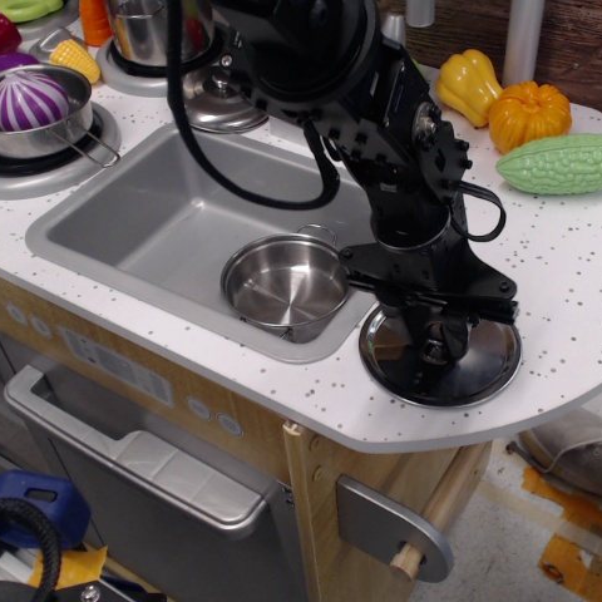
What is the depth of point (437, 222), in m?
0.375
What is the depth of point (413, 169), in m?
0.351
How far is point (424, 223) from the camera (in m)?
0.364
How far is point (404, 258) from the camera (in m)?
0.394
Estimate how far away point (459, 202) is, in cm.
40.3
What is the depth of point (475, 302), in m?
0.419
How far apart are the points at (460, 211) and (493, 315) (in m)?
0.060
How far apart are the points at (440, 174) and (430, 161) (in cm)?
1.6
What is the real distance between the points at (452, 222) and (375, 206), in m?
0.052
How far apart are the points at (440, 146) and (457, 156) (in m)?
0.024
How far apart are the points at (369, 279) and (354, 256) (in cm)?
1.9
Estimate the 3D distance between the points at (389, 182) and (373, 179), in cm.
0.8
